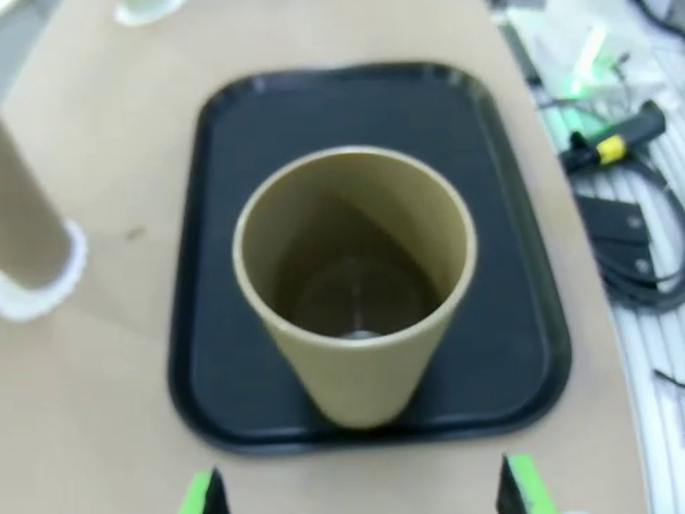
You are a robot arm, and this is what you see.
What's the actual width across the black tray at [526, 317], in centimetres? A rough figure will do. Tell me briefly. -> The physical width of the black tray at [526, 317] comes out to 26 centimetres.
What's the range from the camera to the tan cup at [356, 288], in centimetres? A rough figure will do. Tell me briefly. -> From the viewpoint of this photo, the tan cup at [356, 288] is 28 centimetres away.
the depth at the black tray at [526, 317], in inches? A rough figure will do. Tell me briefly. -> The camera sees the black tray at [526, 317] at a depth of 13 inches.
